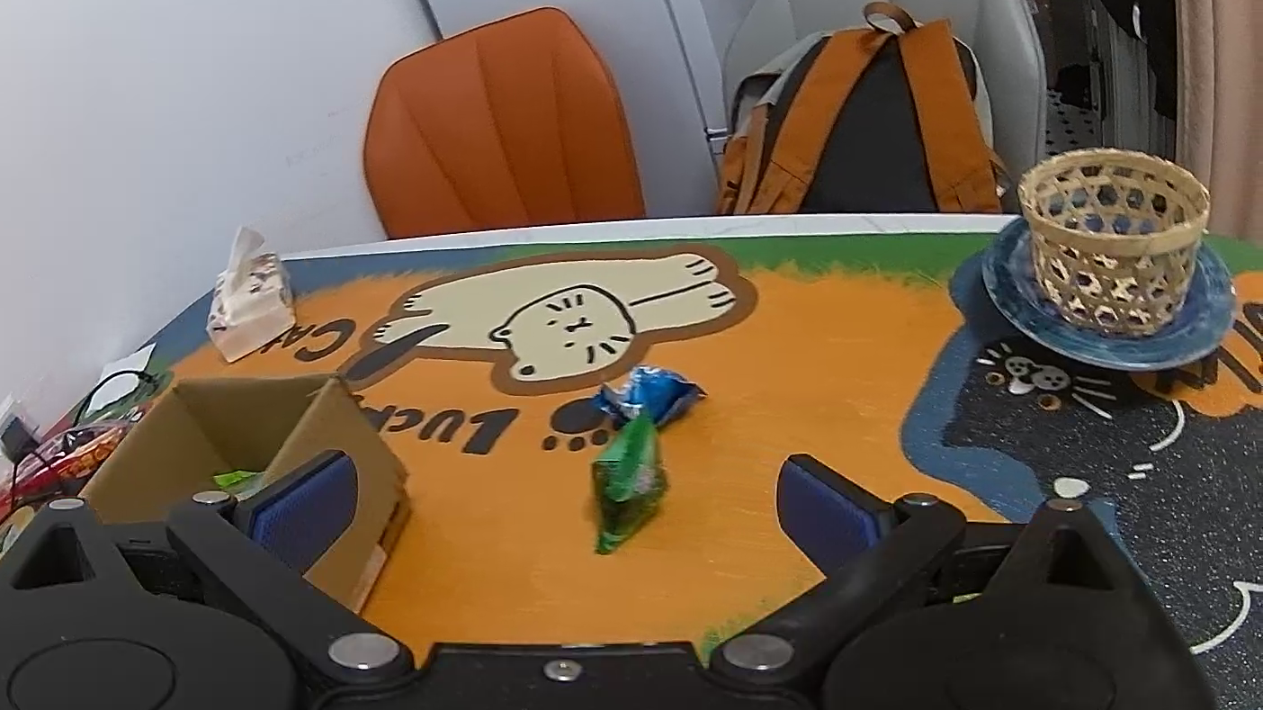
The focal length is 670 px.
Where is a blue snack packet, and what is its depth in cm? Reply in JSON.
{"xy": [650, 391], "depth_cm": 35.1}
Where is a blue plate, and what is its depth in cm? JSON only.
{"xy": [1055, 334], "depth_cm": 26.5}
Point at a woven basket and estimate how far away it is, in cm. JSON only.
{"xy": [1115, 220], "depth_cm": 30.0}
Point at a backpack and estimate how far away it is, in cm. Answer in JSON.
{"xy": [865, 119], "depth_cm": 68.0}
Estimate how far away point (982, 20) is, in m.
0.619
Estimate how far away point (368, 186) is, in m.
1.164
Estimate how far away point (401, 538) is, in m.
0.353
